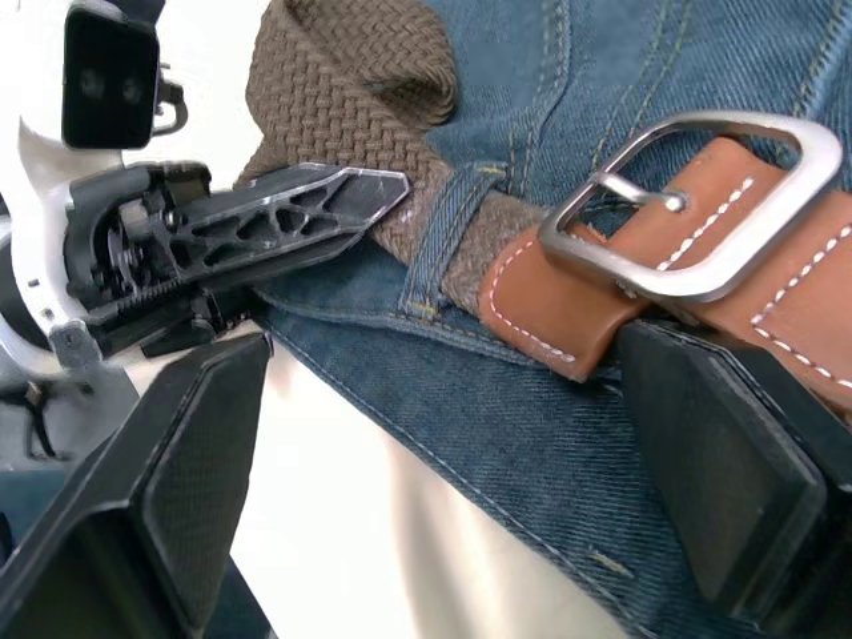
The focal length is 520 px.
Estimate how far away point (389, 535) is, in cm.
14.5
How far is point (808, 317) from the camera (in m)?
0.084
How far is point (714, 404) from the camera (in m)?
0.067
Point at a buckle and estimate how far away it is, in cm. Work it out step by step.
Location: (708, 280)
Edge pixels: (614, 277), (784, 116)
Size in the image = sqrt((784 - 614)^2 + (277 - 116)^2) = 234 px
Actual size ≈ 4.3 cm
Depth = focal length * actual size / size in the image = 520 * 4.3 / 234 = 9.6 cm
